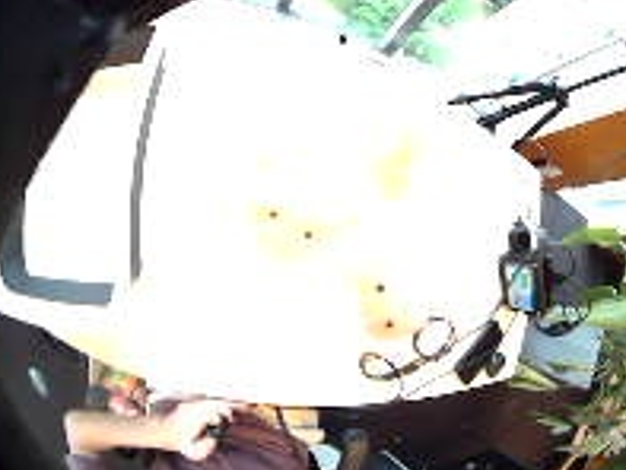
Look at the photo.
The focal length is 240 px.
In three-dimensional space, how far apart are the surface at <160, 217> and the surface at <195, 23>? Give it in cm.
34.2 cm
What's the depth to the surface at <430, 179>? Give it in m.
0.380 m
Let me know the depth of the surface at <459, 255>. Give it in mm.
385 mm
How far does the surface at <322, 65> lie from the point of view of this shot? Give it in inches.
13.8 in
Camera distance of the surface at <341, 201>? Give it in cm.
35.0 cm
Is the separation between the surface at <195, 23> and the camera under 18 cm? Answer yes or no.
No
